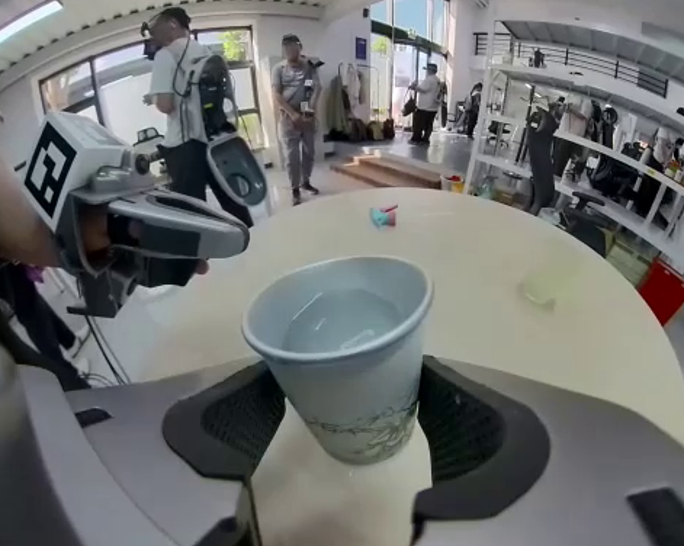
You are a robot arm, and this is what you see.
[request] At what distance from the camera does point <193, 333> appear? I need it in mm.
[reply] 287 millimetres
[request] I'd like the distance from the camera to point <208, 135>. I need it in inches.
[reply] 37.2 inches
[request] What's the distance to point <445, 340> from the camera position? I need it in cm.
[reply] 27.1 centimetres
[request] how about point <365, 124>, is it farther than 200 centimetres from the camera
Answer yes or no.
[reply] yes
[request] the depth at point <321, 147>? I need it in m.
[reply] 3.901 metres
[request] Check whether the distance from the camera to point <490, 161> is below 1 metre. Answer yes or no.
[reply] no
